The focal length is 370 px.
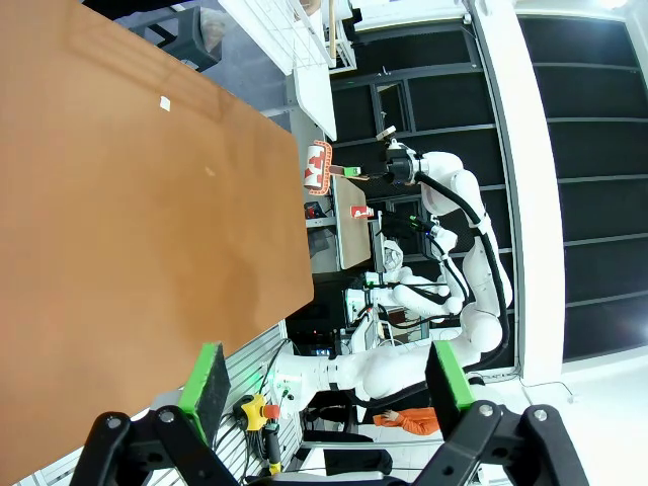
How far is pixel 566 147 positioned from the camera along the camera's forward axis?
299.0cm

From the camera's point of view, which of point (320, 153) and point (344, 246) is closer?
point (320, 153)

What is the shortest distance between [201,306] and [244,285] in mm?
181

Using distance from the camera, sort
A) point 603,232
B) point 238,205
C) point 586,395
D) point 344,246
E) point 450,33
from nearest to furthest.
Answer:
point 238,205 < point 344,246 < point 586,395 < point 603,232 < point 450,33

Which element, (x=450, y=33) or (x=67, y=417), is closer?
(x=67, y=417)

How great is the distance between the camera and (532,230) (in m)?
3.107

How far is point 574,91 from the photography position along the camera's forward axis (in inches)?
114.28

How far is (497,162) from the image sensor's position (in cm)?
330.1

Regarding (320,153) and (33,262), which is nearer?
(33,262)

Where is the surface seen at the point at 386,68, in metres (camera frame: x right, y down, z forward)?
(0.650, -1.874, 3.474)

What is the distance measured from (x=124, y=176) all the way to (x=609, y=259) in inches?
161.17

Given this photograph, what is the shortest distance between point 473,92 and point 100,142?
3.686m

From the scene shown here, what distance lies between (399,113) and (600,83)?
2314 mm

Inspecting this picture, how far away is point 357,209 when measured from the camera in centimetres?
239.9

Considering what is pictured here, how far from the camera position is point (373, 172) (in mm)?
877

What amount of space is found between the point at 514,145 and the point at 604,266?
159.2 centimetres

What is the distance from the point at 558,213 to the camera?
3027mm

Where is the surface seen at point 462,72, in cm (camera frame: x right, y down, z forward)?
(141.8, -180.3, 328.3)

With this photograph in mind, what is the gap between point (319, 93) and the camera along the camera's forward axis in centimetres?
175.1

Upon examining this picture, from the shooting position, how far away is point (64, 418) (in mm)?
316

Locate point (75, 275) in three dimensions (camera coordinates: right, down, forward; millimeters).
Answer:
(-303, 34, 377)

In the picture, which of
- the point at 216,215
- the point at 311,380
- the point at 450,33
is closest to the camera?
the point at 216,215

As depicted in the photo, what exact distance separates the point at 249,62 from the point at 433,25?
210.6 centimetres
